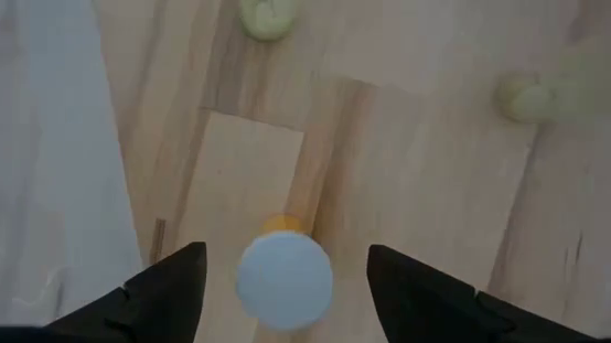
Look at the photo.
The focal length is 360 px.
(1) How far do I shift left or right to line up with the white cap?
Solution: left 0.004 meters
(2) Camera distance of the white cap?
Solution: 0.096 meters
